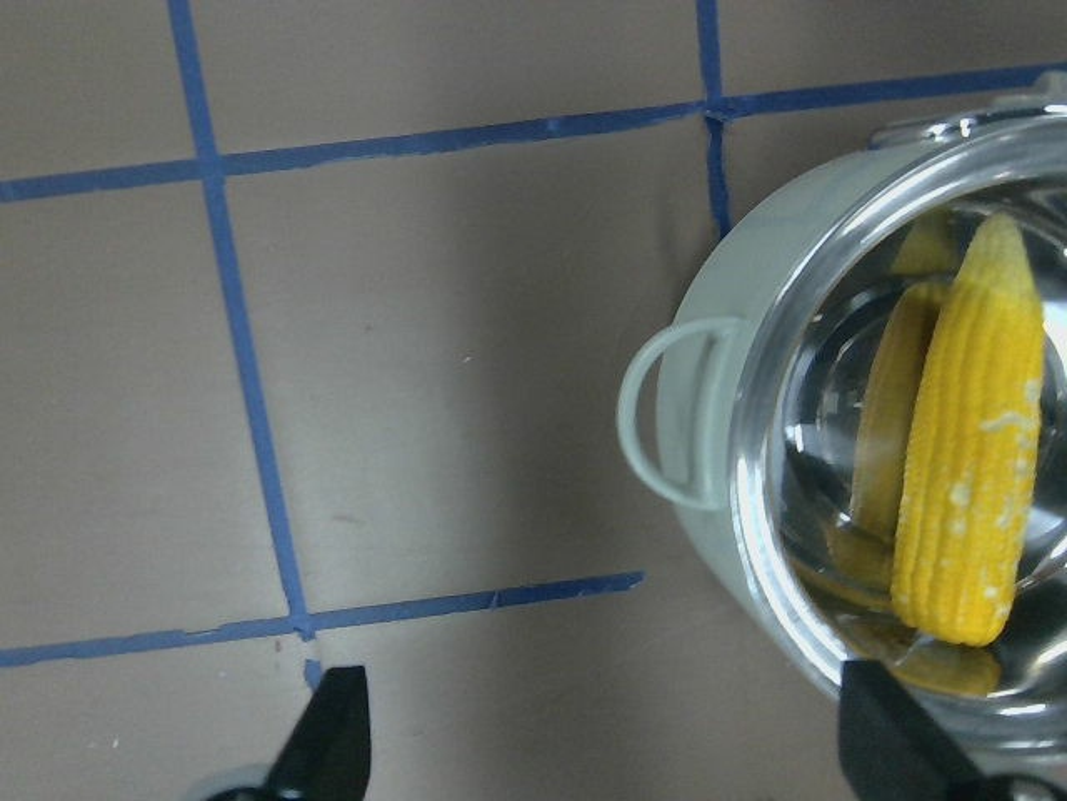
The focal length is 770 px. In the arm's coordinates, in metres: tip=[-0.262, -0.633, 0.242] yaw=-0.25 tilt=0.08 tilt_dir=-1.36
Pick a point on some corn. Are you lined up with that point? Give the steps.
Corn: pixel (972, 441)
Going straight down, the gripper lands at: (546, 433)
Gap right in the picture ≈ 0.177 m
Gap up in the picture ≈ 0.010 m
Picture right, in the arm's axes = (cos(yaw), sin(yaw)) = (cos(-0.25), sin(-0.25)) = (0.969, -0.247)
Picture up, in the arm's axes = (-sin(yaw), cos(yaw)) = (0.247, 0.969)
Move = gap right * picture right + gap up * picture up = 0.177 * (0.969, -0.247) + 0.010 * (0.247, 0.969) = (0.174, -0.034) m
Goal = tip + move = (-0.262, -0.633) + (0.174, -0.034) = (-0.088, -0.667) m
Length of the move = sqrt(0.174^2 + (-0.034)^2) = 0.177 m
Lined up (within 0.02 m)? 0.177 >= 0.02, so no
